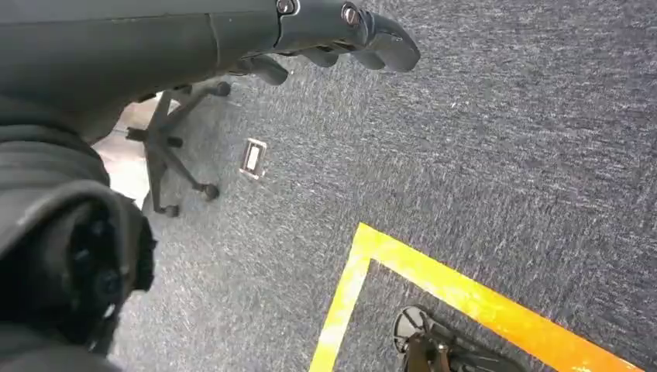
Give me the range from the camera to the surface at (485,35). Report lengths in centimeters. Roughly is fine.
43 cm.
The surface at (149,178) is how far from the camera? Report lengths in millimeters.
913 mm.
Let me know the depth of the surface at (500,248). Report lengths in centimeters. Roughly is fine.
39 cm.
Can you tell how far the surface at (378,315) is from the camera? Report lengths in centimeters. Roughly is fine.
49 cm.
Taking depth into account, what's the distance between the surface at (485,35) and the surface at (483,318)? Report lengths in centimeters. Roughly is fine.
35 cm.
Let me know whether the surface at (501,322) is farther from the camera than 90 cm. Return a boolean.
False
